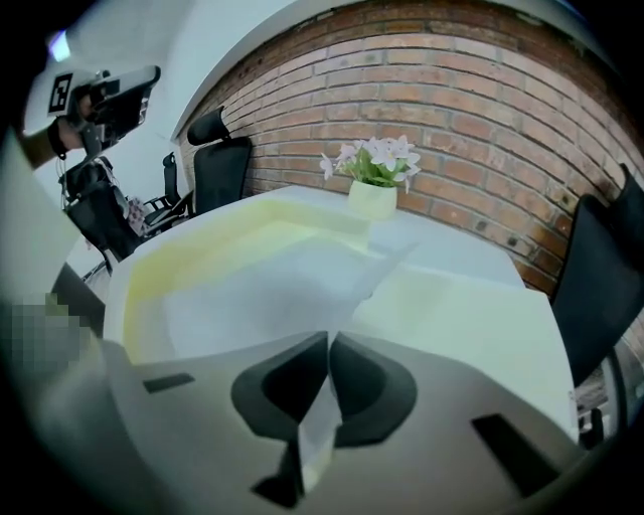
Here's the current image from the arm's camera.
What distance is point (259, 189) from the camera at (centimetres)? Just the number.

79.9

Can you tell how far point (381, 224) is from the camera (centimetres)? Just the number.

34.8

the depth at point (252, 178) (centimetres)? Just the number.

79.0

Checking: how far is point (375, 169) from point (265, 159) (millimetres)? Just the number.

606

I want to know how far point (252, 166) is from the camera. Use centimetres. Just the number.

74.0

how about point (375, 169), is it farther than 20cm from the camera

yes

